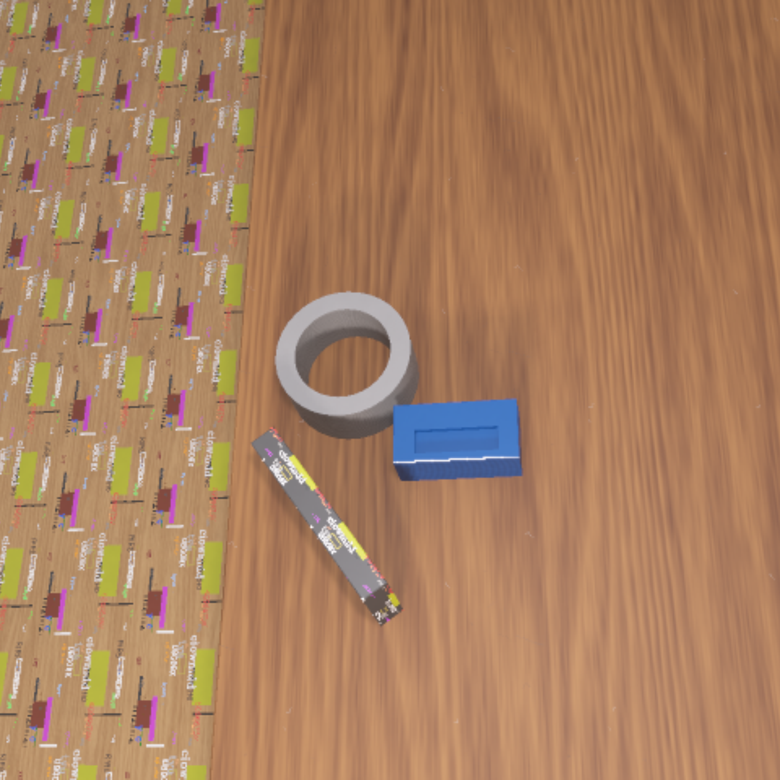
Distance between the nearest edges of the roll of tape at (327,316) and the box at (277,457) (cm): 3.1
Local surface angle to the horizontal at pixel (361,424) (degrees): 90
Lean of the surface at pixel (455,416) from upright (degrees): 90
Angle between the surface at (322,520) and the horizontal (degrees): 0
